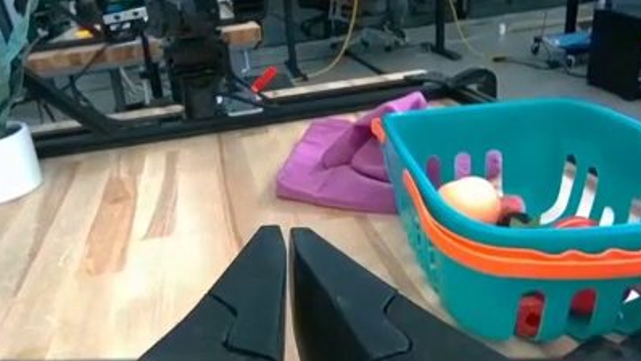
<question>Does point (430,121) or point (364,20) sit farther from the camera?
1) point (364,20)
2) point (430,121)</question>
<answer>1</answer>
<question>Say how far point (87,147) is from point (419,36).
1) 223.0 cm
2) 439.4 cm
3) 113.2 cm
4) 865.5 cm</question>
<answer>2</answer>
<question>point (215,195) further than 95 cm from cam
1) Yes
2) No</question>
<answer>2</answer>
<question>Relative to the camera, is point (537,194) farther off than point (419,36)?
1) No
2) Yes</question>
<answer>1</answer>
<question>Depth order question: does point (87,147) come after point (496,134) going away from the camera?
1) No
2) Yes</question>
<answer>2</answer>
